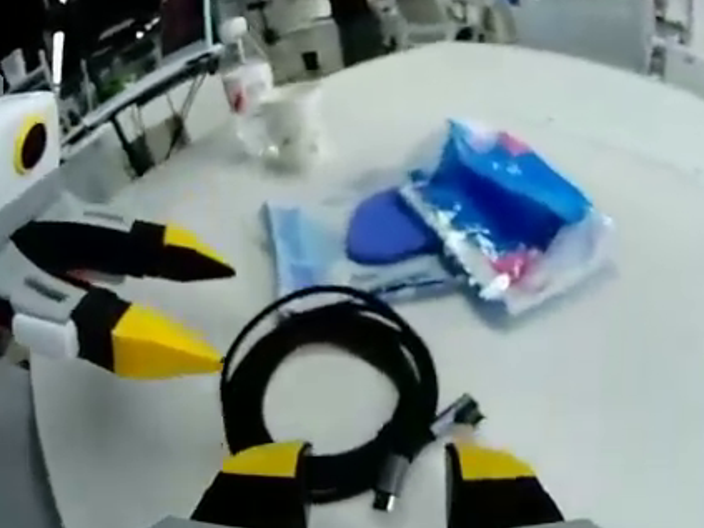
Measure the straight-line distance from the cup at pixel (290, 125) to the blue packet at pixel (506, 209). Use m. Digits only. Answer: 0.222
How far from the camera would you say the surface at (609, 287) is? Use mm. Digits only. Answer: 174
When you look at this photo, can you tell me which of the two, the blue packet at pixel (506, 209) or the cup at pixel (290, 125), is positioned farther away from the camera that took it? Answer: cup
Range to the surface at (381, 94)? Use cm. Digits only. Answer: 52.2
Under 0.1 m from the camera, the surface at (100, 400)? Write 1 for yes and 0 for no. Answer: 0
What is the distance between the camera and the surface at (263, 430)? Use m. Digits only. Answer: 0.154
